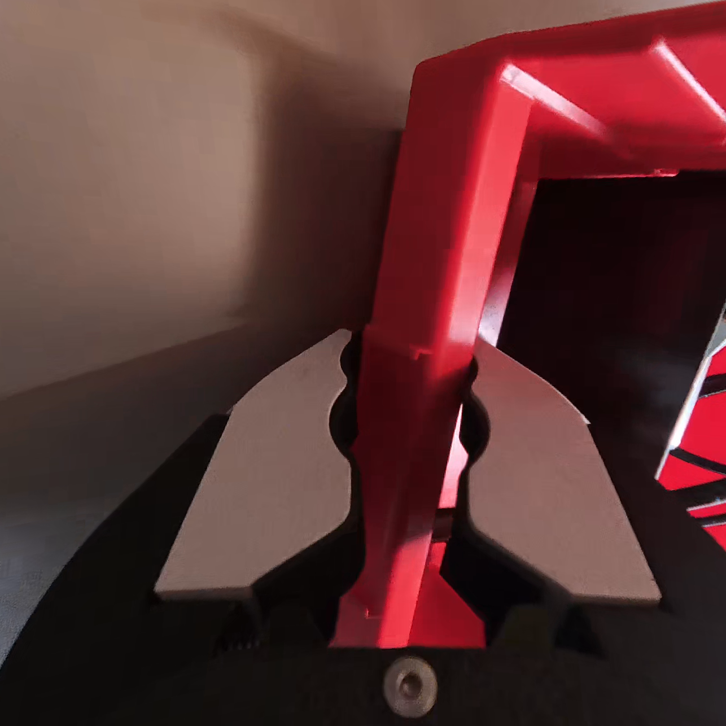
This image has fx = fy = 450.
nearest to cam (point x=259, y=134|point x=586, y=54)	point x=586, y=54
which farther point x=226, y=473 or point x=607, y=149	point x=607, y=149
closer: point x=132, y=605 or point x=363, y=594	point x=132, y=605
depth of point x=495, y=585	7 centimetres
